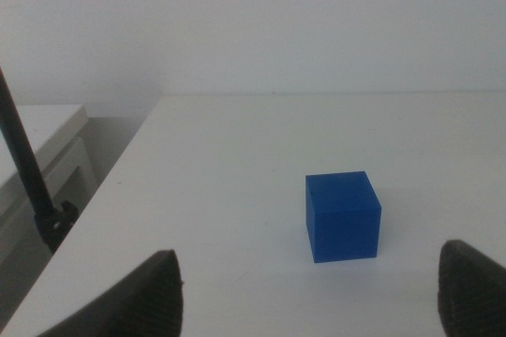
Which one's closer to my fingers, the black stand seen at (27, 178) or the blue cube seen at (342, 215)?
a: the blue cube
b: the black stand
a
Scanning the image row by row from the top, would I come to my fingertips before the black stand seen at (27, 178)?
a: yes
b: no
b
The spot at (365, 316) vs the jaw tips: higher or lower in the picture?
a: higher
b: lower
b
